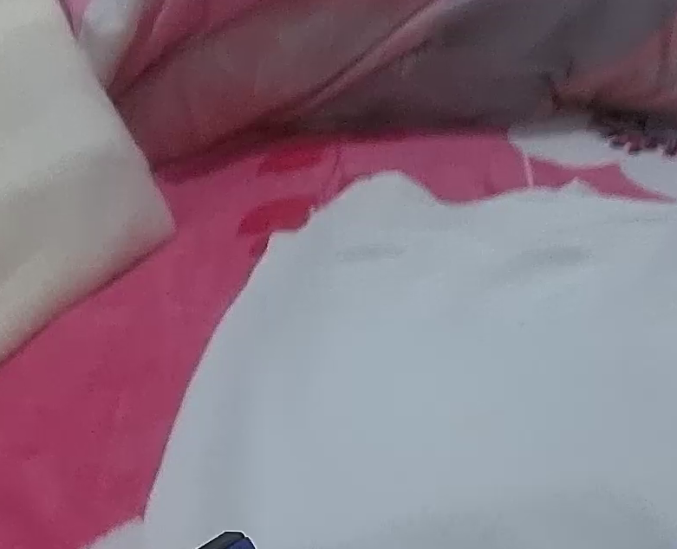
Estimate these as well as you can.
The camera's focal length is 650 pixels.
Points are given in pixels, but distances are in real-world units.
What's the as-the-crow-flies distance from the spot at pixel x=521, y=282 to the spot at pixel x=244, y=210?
19.3 cm.
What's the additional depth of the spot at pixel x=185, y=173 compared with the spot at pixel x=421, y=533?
31.0 cm.
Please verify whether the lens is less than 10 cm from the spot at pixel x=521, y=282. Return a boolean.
False
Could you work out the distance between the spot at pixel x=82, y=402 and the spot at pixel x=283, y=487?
11.5 cm.
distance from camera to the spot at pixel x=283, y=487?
17.5 cm.
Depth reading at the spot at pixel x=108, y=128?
35.6 cm.
